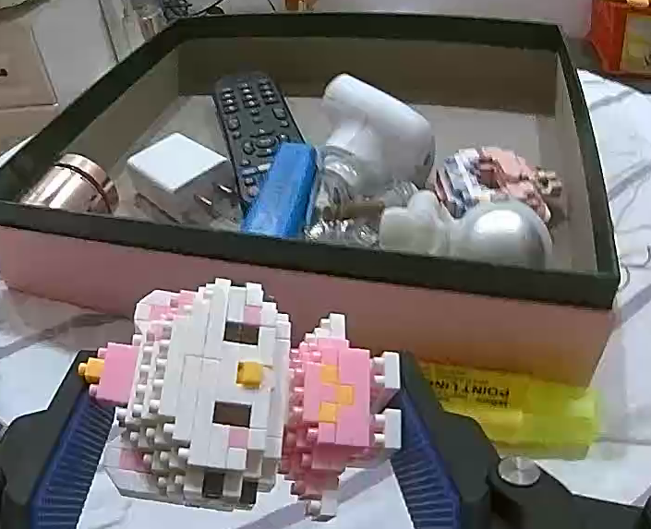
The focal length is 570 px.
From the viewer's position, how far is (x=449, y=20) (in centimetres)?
33.5

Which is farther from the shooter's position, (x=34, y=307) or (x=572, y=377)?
(x=34, y=307)

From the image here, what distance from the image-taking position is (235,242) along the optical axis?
194 millimetres

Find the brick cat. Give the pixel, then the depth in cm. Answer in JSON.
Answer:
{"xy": [244, 402], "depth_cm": 9.1}

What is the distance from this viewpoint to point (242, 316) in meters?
0.101

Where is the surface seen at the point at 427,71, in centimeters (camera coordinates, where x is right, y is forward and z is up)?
(6.9, 35.2, 12.3)

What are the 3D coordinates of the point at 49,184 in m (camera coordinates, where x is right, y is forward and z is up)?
(-0.133, 0.252, 0.038)

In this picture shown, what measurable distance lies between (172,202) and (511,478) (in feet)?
0.760

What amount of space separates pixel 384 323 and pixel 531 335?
0.168 feet

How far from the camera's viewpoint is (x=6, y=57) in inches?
36.42

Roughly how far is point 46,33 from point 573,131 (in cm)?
100.8

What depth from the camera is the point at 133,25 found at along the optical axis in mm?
1116

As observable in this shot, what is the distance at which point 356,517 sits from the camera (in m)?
0.171

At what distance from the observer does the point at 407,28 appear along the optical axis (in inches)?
13.58

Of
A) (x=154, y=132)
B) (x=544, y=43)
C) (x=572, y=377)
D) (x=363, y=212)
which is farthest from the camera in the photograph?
(x=154, y=132)

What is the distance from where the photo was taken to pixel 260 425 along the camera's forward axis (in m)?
0.089

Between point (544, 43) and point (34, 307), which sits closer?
point (34, 307)

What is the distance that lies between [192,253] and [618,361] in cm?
17.0
